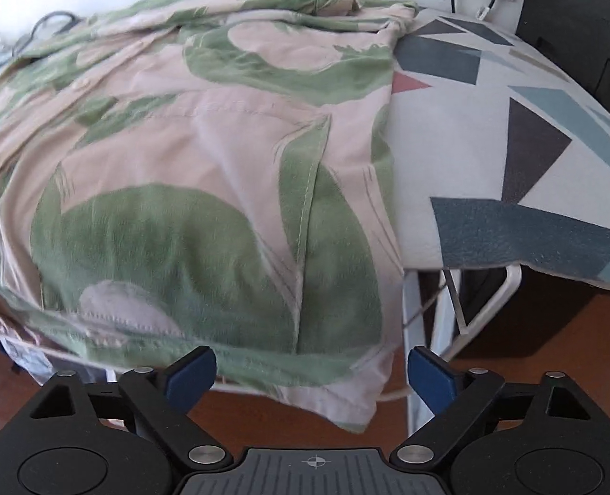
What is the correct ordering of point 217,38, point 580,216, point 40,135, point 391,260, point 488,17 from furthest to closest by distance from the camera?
point 488,17 > point 217,38 > point 40,135 > point 580,216 > point 391,260

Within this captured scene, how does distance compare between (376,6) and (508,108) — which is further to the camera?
(376,6)

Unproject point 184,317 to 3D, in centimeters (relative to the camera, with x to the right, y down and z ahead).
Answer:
(-4.6, 2.7, 12.9)

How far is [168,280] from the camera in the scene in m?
0.127

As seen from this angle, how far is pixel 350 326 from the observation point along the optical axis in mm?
125

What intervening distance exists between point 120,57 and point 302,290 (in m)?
0.295

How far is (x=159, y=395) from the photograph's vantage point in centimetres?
7.6

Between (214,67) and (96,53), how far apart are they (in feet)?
0.596

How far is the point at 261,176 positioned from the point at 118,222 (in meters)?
0.063

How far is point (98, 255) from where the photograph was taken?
0.429ft

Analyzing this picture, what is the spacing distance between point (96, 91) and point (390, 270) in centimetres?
24.5

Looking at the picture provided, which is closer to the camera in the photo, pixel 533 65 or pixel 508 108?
pixel 508 108

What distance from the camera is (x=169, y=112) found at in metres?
0.179

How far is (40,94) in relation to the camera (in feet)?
0.755

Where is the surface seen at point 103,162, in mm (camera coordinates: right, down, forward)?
(-102, -45, 156)

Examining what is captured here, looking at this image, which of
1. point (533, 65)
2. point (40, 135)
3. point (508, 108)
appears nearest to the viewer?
point (40, 135)

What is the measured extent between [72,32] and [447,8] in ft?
2.204

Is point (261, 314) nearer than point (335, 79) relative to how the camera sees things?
Yes

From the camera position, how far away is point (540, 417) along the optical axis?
0.059 metres

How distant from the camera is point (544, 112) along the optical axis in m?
0.235

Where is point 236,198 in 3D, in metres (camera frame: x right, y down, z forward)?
(-0.027, -0.019, 0.137)

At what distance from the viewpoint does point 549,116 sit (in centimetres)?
23.0

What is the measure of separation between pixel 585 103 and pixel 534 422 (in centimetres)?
40.9
